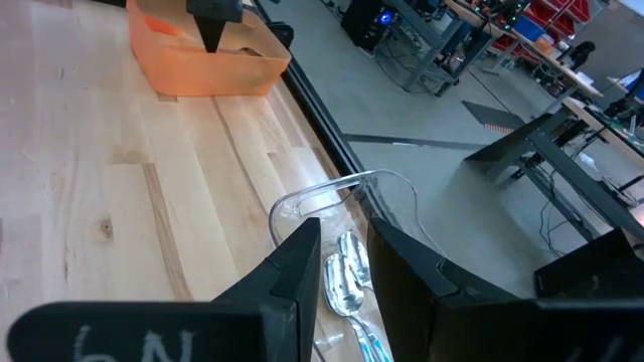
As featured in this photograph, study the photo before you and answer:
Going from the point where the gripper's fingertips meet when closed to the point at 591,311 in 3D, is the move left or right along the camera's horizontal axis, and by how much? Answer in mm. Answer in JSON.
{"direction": "right", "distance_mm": 19}

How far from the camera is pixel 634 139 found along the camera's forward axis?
7.146 feet

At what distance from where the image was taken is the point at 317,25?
3320 mm

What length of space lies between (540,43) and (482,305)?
6.032 m

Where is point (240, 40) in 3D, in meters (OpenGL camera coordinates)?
(-0.130, 0.225, -0.533)

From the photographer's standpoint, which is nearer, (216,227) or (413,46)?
(216,227)

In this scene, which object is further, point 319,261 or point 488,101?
point 488,101

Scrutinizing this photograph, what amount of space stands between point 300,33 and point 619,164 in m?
3.443

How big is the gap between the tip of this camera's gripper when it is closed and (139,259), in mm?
220

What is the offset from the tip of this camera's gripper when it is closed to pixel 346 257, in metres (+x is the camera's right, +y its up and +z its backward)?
(0.017, -0.065, -0.233)

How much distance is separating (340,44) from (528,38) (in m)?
3.346

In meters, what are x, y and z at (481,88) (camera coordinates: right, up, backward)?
(2.317, 1.283, -4.665)

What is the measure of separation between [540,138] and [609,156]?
5.011 feet

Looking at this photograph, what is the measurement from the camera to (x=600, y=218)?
2.690m

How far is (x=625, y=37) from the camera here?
4.526m

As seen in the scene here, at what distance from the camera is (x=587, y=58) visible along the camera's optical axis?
490.2 centimetres

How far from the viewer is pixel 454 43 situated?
3220 mm

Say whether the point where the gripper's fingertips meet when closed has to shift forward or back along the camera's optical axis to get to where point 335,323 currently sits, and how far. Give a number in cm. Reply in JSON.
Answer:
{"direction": "forward", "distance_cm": 19.1}

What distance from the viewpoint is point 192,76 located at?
0.389 meters

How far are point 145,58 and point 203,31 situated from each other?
79 millimetres

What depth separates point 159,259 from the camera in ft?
0.872

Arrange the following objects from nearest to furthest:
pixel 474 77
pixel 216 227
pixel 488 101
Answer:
pixel 216 227, pixel 488 101, pixel 474 77

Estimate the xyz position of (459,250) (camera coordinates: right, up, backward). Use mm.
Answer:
(836, -437, -1956)

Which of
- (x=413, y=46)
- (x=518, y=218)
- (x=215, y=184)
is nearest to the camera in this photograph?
(x=215, y=184)

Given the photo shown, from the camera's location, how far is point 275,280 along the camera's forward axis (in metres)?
0.064

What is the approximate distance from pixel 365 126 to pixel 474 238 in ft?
3.499

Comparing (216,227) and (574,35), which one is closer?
(216,227)
